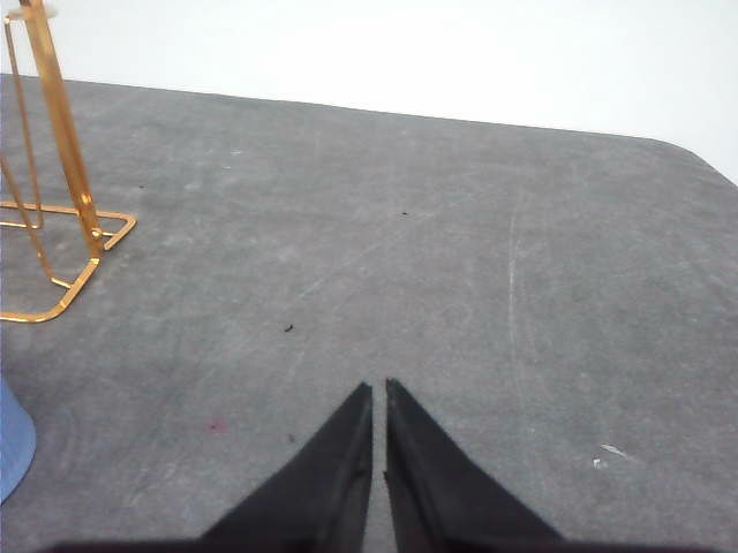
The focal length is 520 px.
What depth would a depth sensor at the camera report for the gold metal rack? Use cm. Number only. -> 38.2
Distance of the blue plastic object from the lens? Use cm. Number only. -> 22.0
